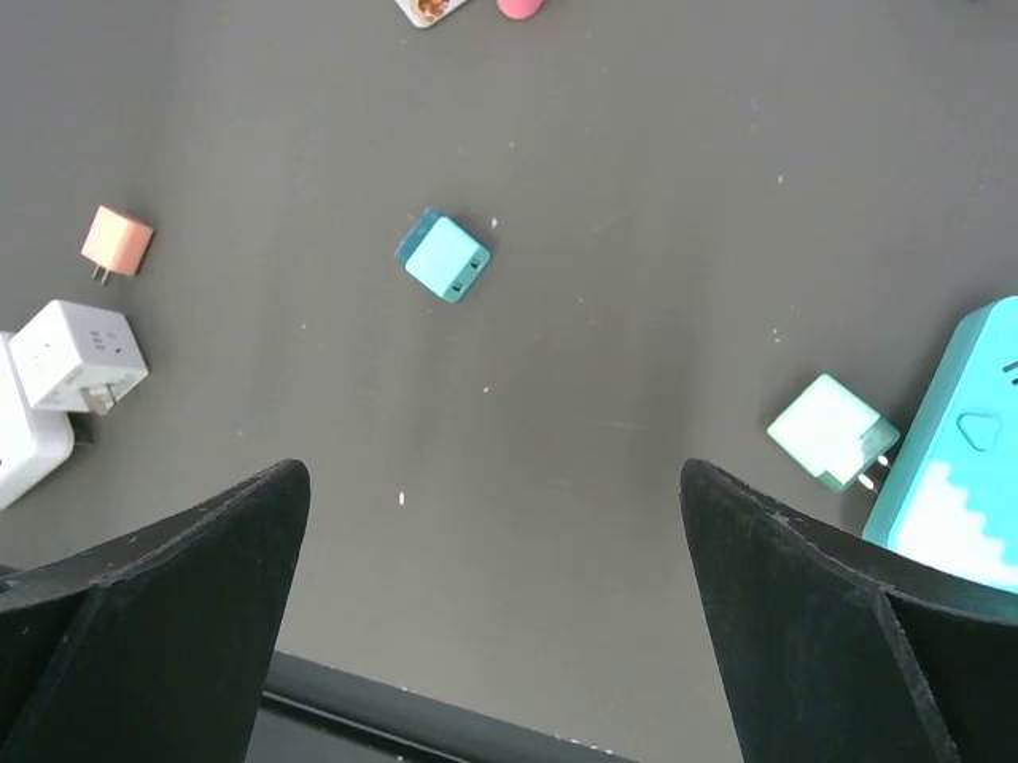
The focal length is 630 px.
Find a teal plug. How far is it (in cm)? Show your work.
Position in the image: (439, 253)
Edge pixels: (412, 232), (473, 280)
Span in pixels = √((473 - 412)² + (280 - 232)²) = 78 px
Physical span ≈ 4.8 cm
Depth = focal length × physical span / span in pixels = 630 × 4.8 / 78 = 38.8 cm
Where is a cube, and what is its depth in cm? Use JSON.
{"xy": [118, 239], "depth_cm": 48.1}
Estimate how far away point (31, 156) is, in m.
0.569
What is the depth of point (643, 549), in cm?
34.7
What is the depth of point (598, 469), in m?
0.360
